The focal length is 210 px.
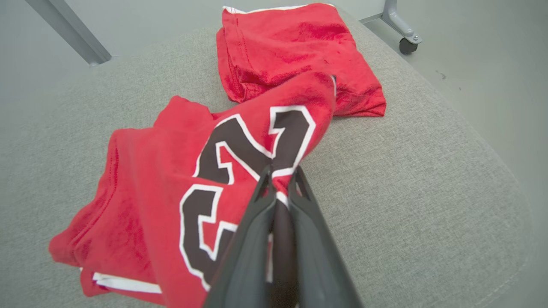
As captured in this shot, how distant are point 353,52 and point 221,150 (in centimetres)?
20.6

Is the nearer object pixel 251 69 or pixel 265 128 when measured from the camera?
pixel 265 128

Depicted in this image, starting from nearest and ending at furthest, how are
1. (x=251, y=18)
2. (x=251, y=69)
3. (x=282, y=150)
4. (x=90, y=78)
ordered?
(x=282, y=150)
(x=251, y=69)
(x=251, y=18)
(x=90, y=78)

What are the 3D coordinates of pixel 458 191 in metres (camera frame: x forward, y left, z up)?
(0.177, -0.159, -0.034)

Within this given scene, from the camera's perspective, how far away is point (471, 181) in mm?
180

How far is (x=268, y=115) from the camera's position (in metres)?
0.102

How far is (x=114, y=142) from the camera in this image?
193 millimetres

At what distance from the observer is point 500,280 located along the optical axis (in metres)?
0.144

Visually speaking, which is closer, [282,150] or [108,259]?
[282,150]

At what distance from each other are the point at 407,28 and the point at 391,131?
0.842 m

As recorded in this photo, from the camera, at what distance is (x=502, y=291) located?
0.141 m

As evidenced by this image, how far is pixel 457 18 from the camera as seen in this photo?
885 mm

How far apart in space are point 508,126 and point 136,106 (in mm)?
988

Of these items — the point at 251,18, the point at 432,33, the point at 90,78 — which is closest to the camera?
the point at 251,18

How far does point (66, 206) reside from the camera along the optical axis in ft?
0.666

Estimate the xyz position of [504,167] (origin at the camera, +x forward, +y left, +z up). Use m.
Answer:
(0.181, -0.207, -0.014)

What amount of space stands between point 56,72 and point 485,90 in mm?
1370

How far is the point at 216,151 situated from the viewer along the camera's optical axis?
120mm

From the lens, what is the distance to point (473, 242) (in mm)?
158

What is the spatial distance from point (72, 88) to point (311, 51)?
357mm

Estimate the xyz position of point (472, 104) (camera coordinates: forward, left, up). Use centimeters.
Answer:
(70.0, -68.3, 16.5)

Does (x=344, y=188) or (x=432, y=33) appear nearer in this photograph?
(x=344, y=188)

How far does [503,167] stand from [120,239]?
328 millimetres
